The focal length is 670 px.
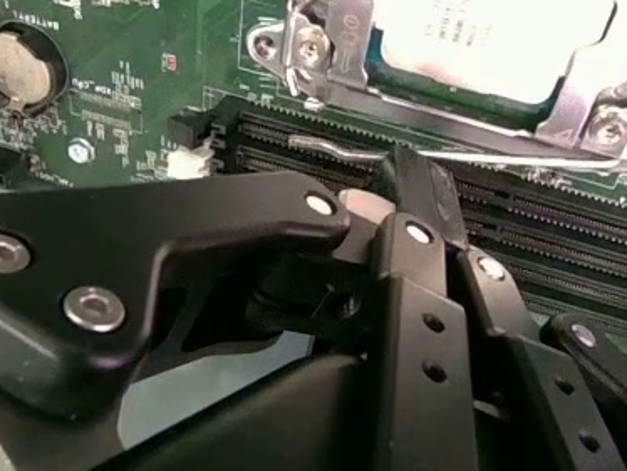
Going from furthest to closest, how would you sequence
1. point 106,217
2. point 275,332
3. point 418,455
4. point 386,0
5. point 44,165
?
point 44,165 → point 386,0 → point 275,332 → point 106,217 → point 418,455

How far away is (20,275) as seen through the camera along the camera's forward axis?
0.247 ft

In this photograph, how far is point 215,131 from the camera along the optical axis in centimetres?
16.5

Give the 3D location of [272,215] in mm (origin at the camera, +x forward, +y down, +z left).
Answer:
(106, -3, 6)

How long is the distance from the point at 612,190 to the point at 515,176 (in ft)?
0.078

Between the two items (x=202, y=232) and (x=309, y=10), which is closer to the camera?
(x=202, y=232)

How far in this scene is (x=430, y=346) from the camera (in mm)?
89

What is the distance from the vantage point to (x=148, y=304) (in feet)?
0.262

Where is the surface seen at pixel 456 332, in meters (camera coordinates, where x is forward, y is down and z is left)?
(0.095, 0.014, -0.021)

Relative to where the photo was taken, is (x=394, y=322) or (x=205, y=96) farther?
(x=205, y=96)

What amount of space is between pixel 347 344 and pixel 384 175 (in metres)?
0.054

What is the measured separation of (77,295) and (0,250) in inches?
0.40

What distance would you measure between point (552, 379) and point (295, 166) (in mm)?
99

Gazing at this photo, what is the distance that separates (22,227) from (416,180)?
0.289 feet

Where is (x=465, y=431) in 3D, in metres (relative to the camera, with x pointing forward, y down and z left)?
(0.076, 0.023, -0.018)

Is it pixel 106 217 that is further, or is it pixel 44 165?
pixel 44 165

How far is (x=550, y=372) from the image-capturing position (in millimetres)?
96

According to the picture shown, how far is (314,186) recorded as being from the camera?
0.120m

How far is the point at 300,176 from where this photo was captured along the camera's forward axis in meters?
0.121

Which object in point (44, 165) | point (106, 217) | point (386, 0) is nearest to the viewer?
point (106, 217)

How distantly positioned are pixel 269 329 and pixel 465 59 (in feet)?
0.239

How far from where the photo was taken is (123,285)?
8.0 centimetres

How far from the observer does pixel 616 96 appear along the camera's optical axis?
0.454ft
